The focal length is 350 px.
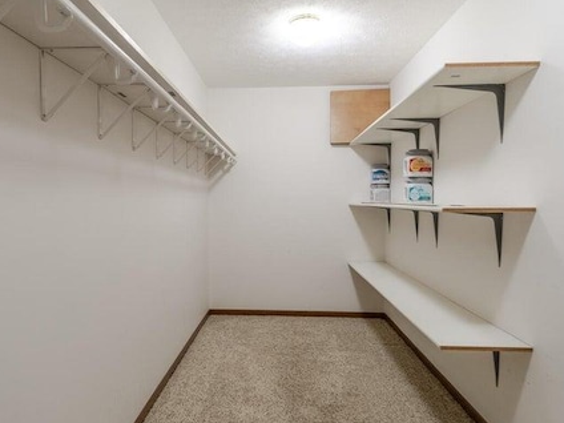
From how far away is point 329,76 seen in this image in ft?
10.7

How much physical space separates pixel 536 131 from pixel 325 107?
2206 mm

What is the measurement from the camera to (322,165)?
350 cm

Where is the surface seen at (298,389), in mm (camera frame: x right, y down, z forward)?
(89, 1077, 2137)

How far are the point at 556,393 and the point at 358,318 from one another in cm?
217

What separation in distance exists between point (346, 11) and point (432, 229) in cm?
146

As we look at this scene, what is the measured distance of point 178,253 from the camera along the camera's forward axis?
2.45 meters

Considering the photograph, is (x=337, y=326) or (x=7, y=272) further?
(x=337, y=326)

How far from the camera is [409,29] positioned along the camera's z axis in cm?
245

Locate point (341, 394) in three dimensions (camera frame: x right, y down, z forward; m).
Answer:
(0.34, 1.08, 2.10)

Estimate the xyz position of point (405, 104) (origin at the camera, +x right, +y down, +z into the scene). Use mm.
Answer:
(650, -575, 2009)

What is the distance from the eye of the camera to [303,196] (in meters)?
3.50

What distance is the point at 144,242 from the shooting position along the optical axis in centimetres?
179

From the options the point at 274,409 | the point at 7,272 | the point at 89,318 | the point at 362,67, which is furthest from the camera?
the point at 362,67

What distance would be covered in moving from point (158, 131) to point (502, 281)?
188 cm

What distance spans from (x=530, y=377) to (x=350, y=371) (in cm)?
110

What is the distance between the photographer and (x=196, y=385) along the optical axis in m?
2.13

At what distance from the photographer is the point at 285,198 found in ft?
11.5

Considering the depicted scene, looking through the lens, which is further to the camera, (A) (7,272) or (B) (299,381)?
(B) (299,381)

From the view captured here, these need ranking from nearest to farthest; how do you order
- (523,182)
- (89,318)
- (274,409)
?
(89,318)
(523,182)
(274,409)

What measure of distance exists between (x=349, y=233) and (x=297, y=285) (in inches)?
28.2

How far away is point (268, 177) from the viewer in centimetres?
349

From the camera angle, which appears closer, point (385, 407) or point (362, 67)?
point (385, 407)
